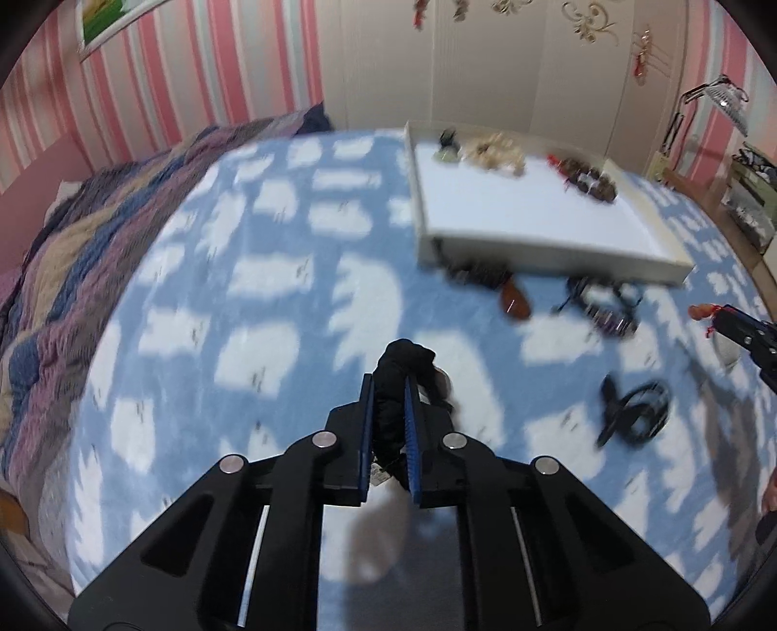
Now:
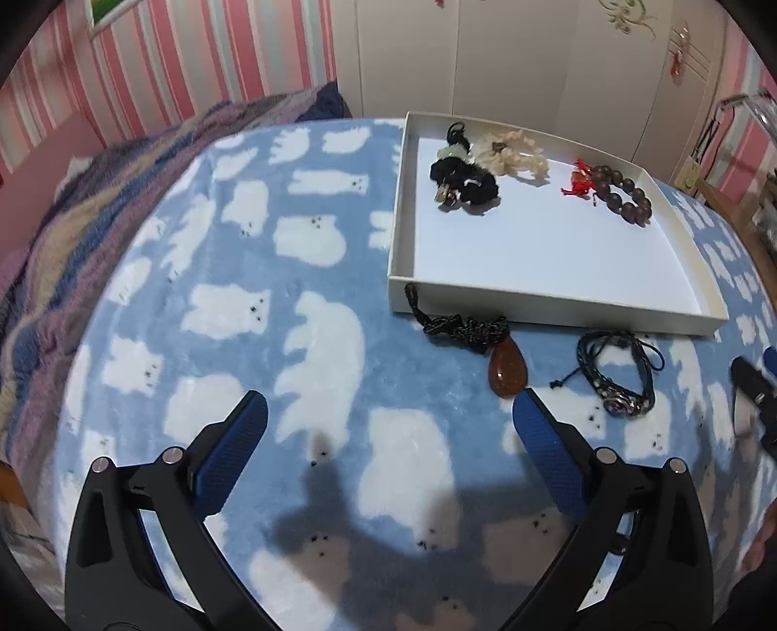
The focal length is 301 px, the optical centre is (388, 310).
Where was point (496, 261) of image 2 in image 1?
[493, 229]
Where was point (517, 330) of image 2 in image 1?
[518, 275]
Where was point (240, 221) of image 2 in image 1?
[274, 207]
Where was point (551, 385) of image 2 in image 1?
[552, 310]
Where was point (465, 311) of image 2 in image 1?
[479, 259]
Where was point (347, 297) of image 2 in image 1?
[381, 256]
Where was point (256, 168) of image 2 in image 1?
[277, 169]
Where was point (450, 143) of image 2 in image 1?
[443, 146]
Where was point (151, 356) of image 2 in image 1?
[196, 318]
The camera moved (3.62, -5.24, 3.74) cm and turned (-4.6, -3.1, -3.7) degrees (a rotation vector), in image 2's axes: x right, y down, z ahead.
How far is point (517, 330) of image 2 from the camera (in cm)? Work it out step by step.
Same point in image 1: (518, 275)
Lens distortion: too large to triangulate
Depth by eye ≈ 18.0 cm
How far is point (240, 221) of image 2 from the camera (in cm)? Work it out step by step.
Same point in image 1: (274, 207)
Lens distortion: too large to triangulate
Depth by eye ≈ 23.2 cm
